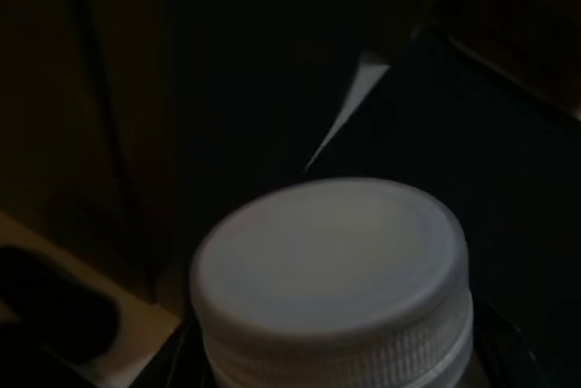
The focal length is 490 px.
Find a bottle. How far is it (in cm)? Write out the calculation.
Pixel: (331, 285)
Edges: (214, 373), (471, 345)
Apparent size = sqrt((471 - 214)^2 + (373 - 345)^2) = 259 px
Physical size ≈ 3.4 cm
Distance = focal length * physical size / apparent size = 490 * 3.4 / 259 = 6.4 cm
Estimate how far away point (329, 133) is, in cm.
90.1
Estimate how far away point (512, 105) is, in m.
1.020
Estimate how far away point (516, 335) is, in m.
0.082
